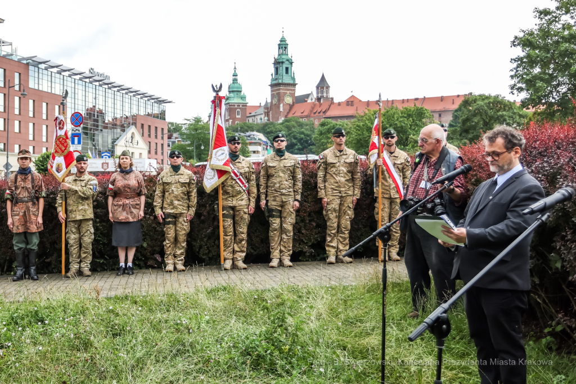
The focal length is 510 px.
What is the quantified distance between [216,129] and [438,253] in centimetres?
545

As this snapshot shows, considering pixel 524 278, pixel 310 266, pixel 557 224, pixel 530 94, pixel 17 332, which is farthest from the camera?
pixel 530 94

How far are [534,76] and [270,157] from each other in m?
29.2

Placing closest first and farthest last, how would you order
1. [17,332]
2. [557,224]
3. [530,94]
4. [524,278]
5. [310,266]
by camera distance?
[524,278], [557,224], [17,332], [310,266], [530,94]

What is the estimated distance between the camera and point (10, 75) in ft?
219

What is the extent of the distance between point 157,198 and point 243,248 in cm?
182

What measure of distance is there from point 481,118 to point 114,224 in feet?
148

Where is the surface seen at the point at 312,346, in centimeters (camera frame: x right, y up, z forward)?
(23, -147, 484)

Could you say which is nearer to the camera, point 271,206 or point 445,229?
point 445,229

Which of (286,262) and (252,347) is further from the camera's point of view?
(286,262)

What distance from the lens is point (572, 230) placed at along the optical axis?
3879 mm

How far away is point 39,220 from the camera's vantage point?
28.2 feet

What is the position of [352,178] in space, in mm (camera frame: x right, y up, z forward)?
(1251, 262, 9906)

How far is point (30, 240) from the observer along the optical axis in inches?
339

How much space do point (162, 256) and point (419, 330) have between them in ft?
26.6

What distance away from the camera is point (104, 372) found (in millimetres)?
4391

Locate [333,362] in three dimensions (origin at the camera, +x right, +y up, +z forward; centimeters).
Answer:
(40, -152, 454)

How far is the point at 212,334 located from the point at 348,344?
1.38 meters

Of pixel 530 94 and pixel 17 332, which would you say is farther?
pixel 530 94

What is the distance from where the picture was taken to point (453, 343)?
496 cm

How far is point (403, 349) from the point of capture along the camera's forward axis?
15.7ft

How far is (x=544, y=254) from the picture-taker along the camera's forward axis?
4.39 metres

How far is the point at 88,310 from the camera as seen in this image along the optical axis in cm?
596
